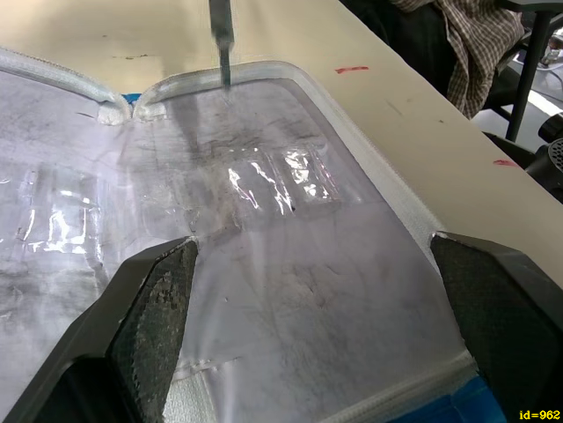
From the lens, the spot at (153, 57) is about 8.0 inches away.
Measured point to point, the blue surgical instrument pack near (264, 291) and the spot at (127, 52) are 7.3 inches apart.
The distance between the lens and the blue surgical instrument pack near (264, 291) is 3.8 inches.
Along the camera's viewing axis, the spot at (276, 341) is 3.5 inches out.
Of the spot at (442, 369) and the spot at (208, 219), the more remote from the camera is the spot at (208, 219).
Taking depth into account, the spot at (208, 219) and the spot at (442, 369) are 3.0 inches apart.
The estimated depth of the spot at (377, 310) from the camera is 3.7 inches.
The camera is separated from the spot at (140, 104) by 6.0 inches.
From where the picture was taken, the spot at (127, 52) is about 8.2 inches away.
